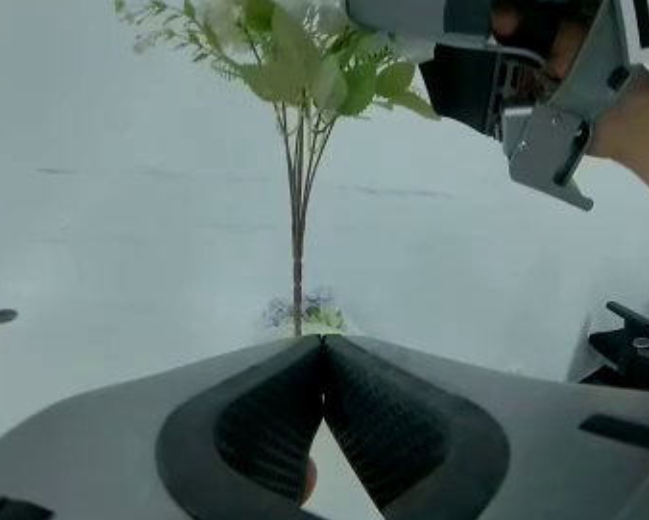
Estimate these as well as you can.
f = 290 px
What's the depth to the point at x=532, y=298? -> It's 106.4 cm away.
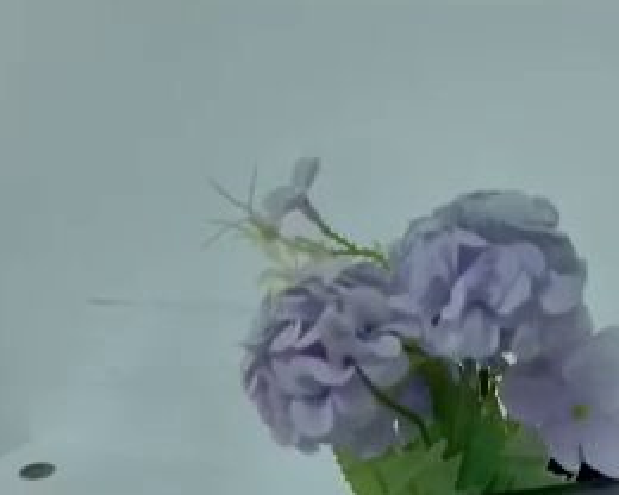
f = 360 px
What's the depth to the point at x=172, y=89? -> It's 73.3 cm away.
